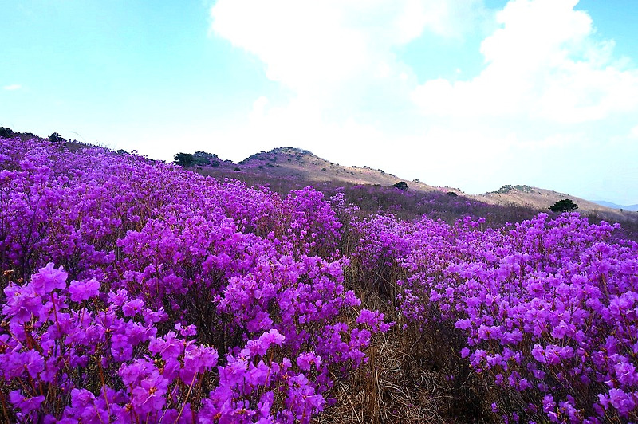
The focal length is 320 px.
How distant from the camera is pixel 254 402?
1.52 meters

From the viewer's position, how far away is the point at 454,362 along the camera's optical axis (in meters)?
3.33

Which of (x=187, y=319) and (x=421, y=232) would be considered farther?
(x=421, y=232)

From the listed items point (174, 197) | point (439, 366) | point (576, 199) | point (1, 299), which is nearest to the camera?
point (1, 299)

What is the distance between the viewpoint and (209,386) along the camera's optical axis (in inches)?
99.2

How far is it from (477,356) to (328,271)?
4.45 feet

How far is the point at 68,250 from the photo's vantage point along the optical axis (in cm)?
340

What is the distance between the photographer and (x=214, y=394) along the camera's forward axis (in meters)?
1.40

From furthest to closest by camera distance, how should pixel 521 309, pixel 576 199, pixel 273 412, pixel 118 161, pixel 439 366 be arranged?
pixel 576 199, pixel 118 161, pixel 439 366, pixel 521 309, pixel 273 412

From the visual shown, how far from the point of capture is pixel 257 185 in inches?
560

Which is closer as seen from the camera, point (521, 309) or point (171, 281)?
point (521, 309)

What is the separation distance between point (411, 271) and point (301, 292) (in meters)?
2.84

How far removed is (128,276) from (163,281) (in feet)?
0.90

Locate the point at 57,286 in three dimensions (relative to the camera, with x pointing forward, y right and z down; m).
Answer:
(1.37, -1.13, 0.32)

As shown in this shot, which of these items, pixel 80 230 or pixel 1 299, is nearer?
pixel 1 299

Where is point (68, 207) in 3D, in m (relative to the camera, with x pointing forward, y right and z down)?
(4.36, -3.45, -0.06)

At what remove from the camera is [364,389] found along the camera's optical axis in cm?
311

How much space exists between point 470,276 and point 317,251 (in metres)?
3.31

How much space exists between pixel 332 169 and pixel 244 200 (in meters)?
47.7

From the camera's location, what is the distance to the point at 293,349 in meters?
2.45

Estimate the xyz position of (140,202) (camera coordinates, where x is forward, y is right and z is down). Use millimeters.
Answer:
(5711, -3216, -180)

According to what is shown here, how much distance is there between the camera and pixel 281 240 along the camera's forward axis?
5.28 metres

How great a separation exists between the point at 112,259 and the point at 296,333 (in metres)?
2.22
